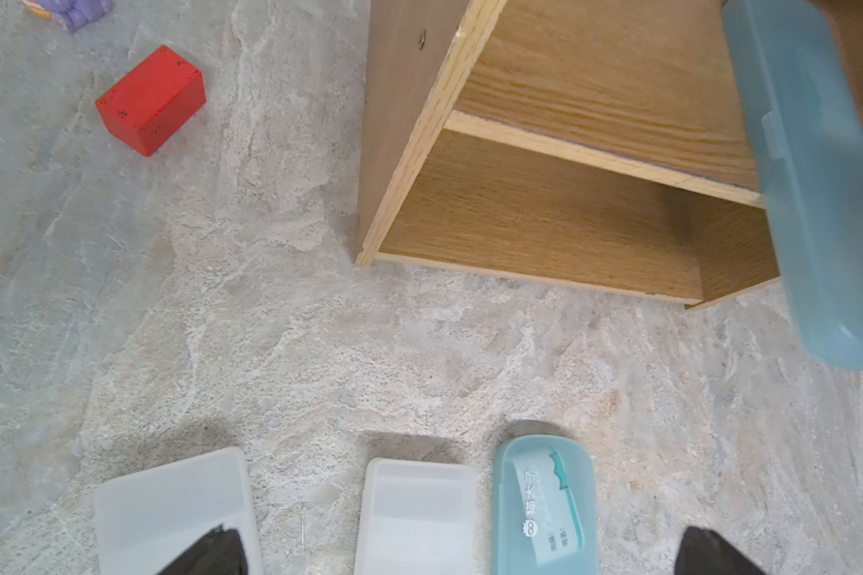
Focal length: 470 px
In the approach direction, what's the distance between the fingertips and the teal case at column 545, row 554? Something like 13 centimeters.
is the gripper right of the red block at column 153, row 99 yes
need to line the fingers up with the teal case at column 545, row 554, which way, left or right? The answer is right.
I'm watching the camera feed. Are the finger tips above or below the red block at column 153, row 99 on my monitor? The finger tips appear below the red block at column 153, row 99 in the picture.
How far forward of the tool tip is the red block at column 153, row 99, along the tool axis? Around 24 centimeters forward.
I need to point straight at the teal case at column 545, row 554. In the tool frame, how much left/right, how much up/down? It's 5 centimeters right and 20 centimeters down.
